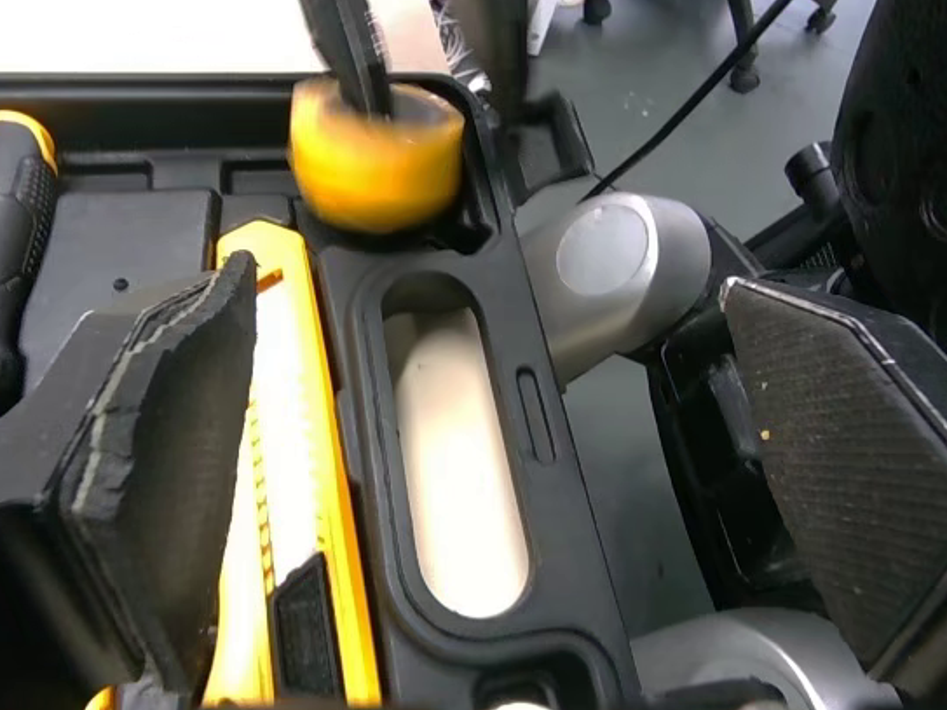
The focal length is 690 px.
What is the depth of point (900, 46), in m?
0.20
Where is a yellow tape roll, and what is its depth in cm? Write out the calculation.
Location: (372, 177)
Edges: (290, 151), (460, 165)
Apparent size = sqrt((460 - 290)^2 + (165 - 151)^2) = 171 px
Real size ≈ 4.9 cm
Distance = focal length * real size / apparent size = 690 * 4.9 / 171 = 19.8 cm
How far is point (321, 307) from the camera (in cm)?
20.1
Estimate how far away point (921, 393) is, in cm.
6.6
